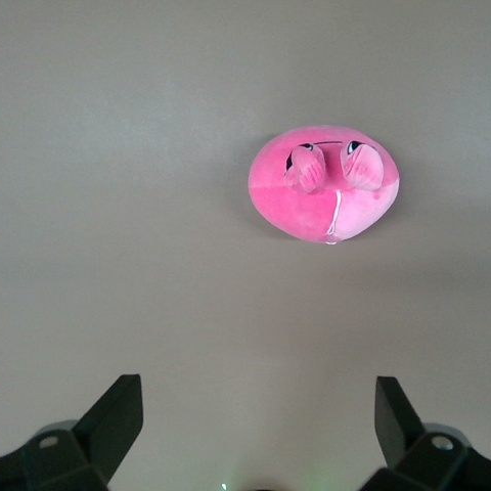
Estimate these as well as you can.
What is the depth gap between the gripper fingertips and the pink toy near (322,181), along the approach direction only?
approx. 0.276 m
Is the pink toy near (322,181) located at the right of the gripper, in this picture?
yes
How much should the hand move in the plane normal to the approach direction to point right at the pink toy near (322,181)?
right 0.052 m, then up 0.112 m
